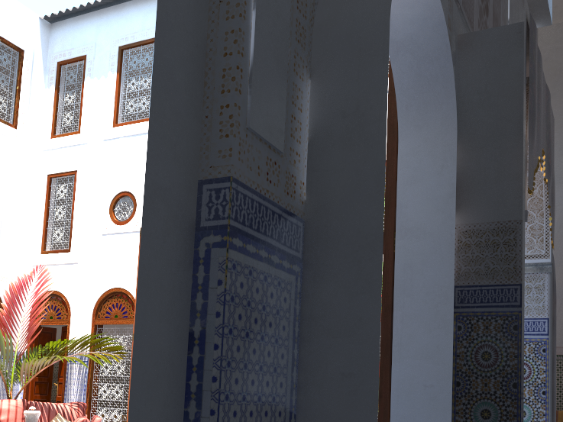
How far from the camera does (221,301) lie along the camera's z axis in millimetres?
1155

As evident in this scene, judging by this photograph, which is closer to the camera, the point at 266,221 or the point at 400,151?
the point at 266,221

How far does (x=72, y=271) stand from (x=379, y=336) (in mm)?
6827

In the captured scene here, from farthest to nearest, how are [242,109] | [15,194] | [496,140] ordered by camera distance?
[15,194], [496,140], [242,109]

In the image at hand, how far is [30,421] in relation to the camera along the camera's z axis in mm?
4149

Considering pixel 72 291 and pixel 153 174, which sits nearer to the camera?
pixel 153 174

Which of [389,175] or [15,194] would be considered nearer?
[389,175]

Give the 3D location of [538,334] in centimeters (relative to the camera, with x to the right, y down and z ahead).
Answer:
(139, 66, 355)

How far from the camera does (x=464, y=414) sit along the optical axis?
259 cm

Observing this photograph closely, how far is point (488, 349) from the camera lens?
262 centimetres

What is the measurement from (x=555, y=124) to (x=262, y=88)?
7352mm

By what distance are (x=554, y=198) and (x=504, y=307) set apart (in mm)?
1288

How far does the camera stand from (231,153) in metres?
1.23

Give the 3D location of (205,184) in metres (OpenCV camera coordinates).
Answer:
(-0.14, -0.05, 1.23)

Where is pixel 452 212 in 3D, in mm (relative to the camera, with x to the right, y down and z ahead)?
(504, 7, 1998)

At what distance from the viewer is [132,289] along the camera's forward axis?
7.16 m

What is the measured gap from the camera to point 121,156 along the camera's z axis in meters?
7.71

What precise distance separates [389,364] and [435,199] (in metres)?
0.58

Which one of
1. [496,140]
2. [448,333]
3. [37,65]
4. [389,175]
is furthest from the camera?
[37,65]

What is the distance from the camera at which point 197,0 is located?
4.27 ft

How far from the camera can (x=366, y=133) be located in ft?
4.79

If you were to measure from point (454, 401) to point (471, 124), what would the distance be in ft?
3.81

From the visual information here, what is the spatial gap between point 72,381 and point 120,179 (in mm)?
2309
